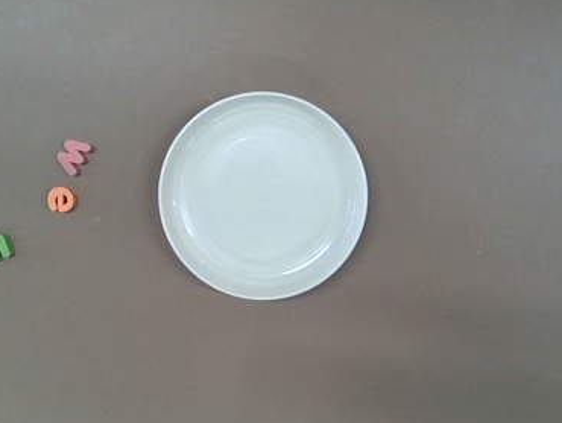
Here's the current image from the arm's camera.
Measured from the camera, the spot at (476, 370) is 61.3 centimeters away.
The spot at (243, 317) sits 60.3 centimeters from the camera.
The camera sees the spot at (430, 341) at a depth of 60.8 centimeters.
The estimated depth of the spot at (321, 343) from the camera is 60.7 centimeters.
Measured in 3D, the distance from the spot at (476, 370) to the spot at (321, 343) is 16.5 centimeters.
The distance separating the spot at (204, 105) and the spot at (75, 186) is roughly 15.2 centimeters.
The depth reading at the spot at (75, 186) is 58.2 centimeters.
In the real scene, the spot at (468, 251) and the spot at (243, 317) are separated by 23.7 centimeters, point to point.
